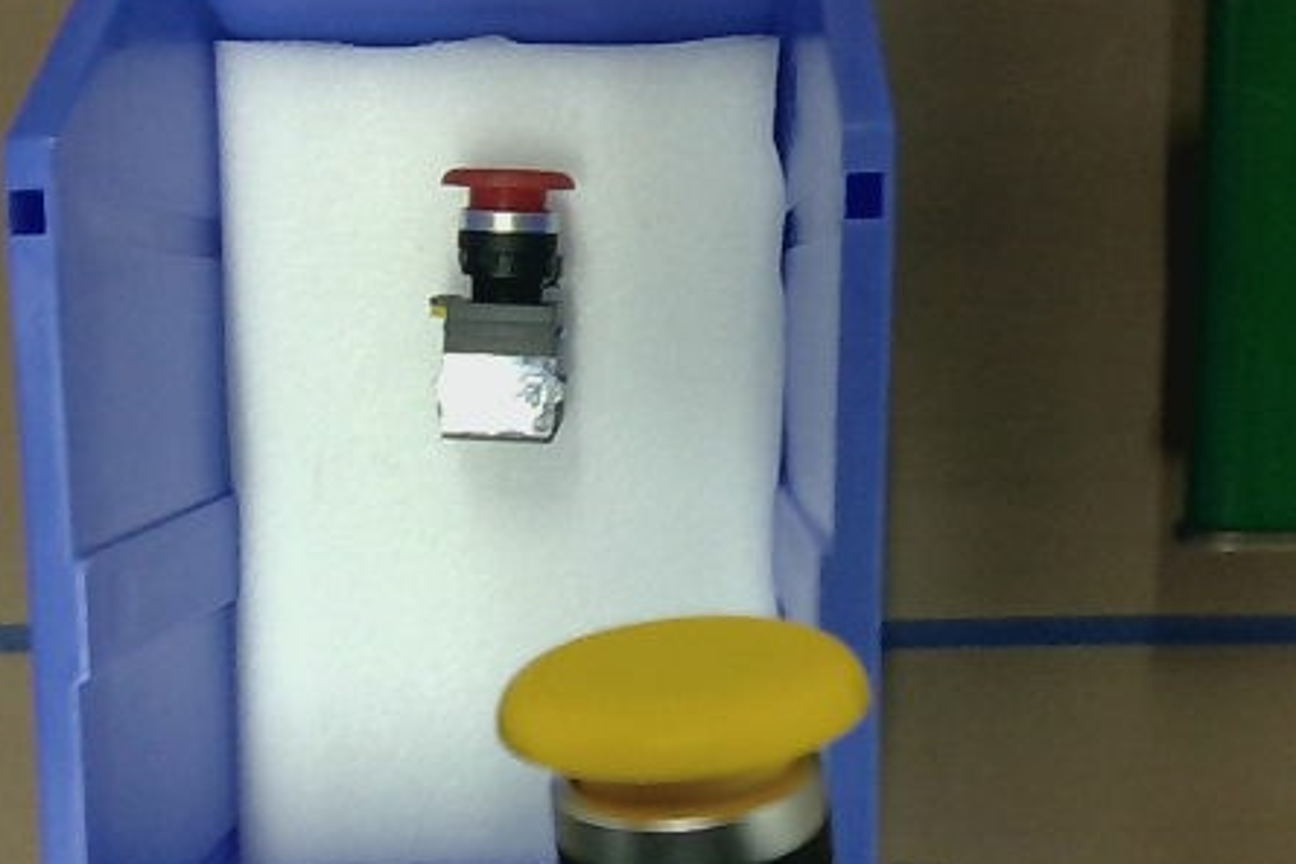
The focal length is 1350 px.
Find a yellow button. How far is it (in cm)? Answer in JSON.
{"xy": [675, 699], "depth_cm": 14.1}
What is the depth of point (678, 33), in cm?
41.0
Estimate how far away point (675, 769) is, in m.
0.13
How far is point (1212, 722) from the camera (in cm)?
46.2
